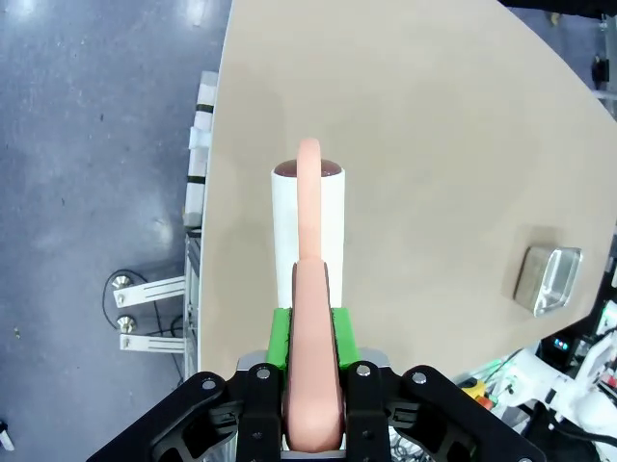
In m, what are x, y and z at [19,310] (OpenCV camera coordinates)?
(-0.962, 0.248, 0.869)

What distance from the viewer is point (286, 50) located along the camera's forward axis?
0.923 feet

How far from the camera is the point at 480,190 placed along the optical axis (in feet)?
1.427

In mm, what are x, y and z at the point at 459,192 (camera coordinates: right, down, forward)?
(194, -55, 417)

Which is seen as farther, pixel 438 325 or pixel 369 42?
pixel 438 325

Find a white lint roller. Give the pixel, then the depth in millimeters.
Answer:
(308,208), 175 millimeters

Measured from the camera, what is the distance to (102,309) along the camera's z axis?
1.007 m

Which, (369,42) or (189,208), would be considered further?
(189,208)

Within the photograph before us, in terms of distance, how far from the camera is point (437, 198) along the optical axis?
40.3 centimetres

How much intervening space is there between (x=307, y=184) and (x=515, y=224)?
1.529 ft

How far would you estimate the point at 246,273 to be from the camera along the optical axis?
324mm

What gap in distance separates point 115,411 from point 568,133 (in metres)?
1.645

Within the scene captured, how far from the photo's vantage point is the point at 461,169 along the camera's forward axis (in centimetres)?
40.8

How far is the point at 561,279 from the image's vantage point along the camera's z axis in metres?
0.595

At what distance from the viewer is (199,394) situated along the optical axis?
0.333 feet

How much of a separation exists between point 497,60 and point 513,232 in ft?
0.887

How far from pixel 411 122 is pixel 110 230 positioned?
94.6 centimetres

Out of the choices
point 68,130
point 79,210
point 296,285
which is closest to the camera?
point 296,285

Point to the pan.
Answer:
(549, 279)
